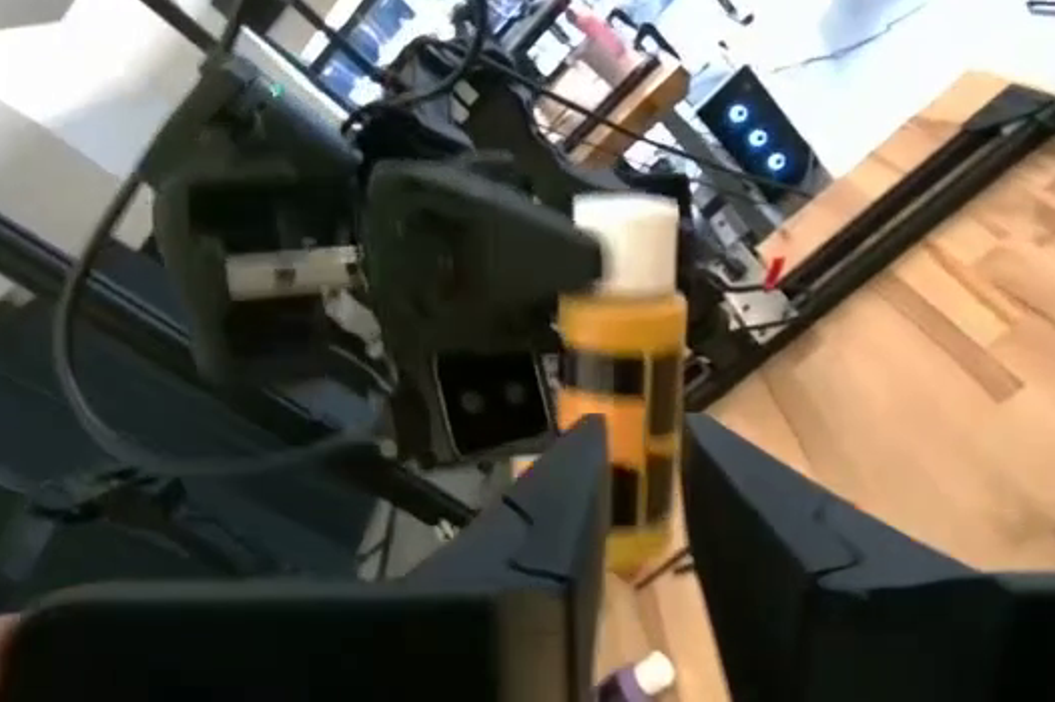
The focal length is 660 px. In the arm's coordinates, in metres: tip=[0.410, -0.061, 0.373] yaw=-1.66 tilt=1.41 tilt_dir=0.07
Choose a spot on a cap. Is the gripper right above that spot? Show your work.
Cap: pixel (626, 219)
Going straight down, the gripper lands: below the picture
Offset right in the picture: about 0.006 m
Offset up in the picture: about 0.064 m
Picture right, in the arm's axes = (cos(yaw), sin(yaw)) = (cos(-1.66), sin(-1.66)) = (-0.089, -0.996)
Picture up, in the arm's axes = (-sin(yaw), cos(yaw)) = (0.996, -0.089)
Move = offset right * picture right + offset up * picture up = 0.006 * (-0.089, -0.996) + 0.064 * (0.996, -0.089) = (0.063, -0.012) m
Goal = tip + move = (0.410, -0.061) + (0.063, -0.012) = (0.473, -0.073) m
Length of the move = sqrt(0.063^2 + (-0.012)^2) = 0.064 m
Lined up (within 0.02 m)? 0.064 >= 0.02, so no
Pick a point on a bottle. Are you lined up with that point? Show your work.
Bottle: pixel (622, 321)
Going straight down, the gripper lands: below the picture
Offset right in the picture: about -0.009 m
Offset up in the picture: about 0.050 m
Picture right, in the arm's axes = (cos(yaw), sin(yaw)) = (cos(-1.66), sin(-1.66)) = (-0.089, -0.996)
Picture up, in the arm's axes = (-sin(yaw), cos(yaw)) = (0.996, -0.089)
Move = offset right * picture right + offset up * picture up = -0.009 * (-0.089, -0.996) + 0.050 * (0.996, -0.089) = (0.051, 0.005) m
Goal = tip + move = (0.410, -0.061) + (0.051, 0.005) = (0.461, -0.056) m
Length of the move = sqrt(0.051^2 + 0.005^2) = 0.051 m
Lined up (within 0.02 m)? 0.051 >= 0.02, so no
